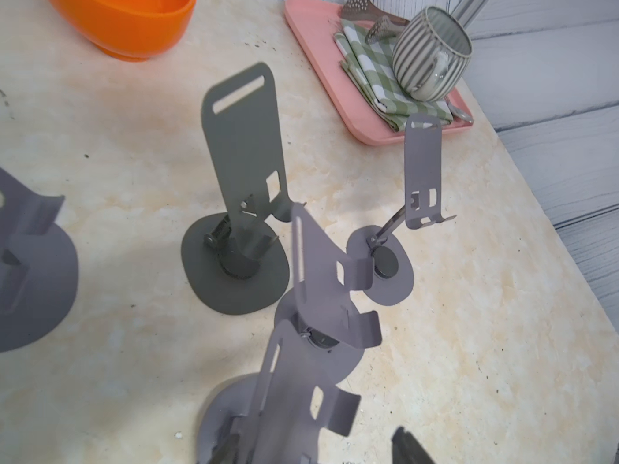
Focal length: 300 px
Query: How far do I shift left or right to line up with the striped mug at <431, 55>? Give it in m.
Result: right by 0.152 m
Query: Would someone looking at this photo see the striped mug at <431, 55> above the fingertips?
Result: yes
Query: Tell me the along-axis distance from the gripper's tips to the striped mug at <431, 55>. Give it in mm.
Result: 388 mm
